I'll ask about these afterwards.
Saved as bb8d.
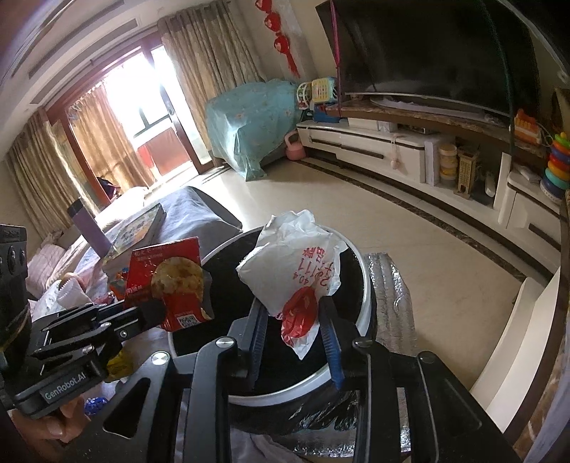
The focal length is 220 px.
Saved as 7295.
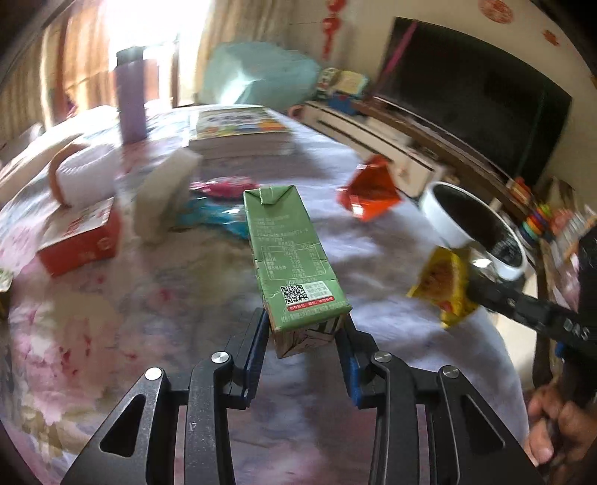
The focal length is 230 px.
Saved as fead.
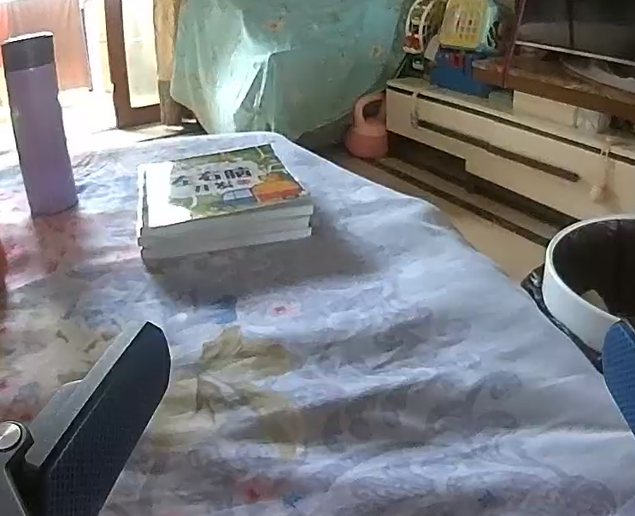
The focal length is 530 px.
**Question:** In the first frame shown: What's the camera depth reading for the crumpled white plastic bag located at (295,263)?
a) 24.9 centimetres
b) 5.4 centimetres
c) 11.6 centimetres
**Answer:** c

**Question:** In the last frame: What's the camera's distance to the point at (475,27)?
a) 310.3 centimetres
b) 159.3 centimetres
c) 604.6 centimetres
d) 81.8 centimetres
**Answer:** b

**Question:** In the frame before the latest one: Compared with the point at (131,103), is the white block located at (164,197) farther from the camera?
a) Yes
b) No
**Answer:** b

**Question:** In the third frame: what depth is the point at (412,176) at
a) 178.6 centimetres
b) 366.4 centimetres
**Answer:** a

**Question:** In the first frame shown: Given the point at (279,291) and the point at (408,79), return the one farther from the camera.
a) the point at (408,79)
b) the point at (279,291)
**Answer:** a

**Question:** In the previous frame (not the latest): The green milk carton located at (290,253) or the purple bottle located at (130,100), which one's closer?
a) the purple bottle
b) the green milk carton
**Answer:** b

